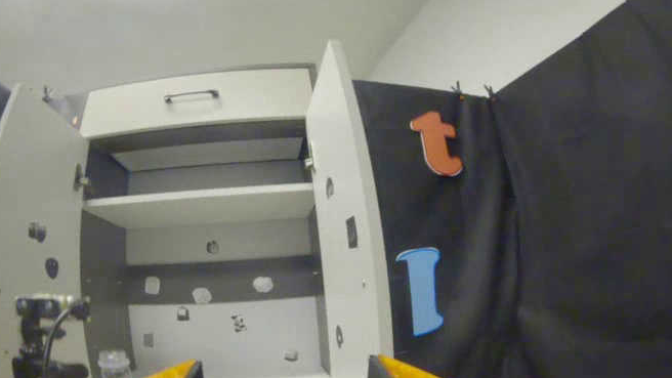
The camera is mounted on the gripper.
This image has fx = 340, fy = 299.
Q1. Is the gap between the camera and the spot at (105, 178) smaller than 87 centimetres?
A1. yes

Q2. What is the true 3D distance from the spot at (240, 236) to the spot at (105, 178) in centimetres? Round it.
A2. 38 centimetres

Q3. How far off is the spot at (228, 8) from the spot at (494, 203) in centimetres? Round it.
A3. 192 centimetres

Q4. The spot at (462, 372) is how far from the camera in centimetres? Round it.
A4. 90 centimetres

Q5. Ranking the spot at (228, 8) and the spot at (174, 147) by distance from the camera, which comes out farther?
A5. the spot at (228, 8)

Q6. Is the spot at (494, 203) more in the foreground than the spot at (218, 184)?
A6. no

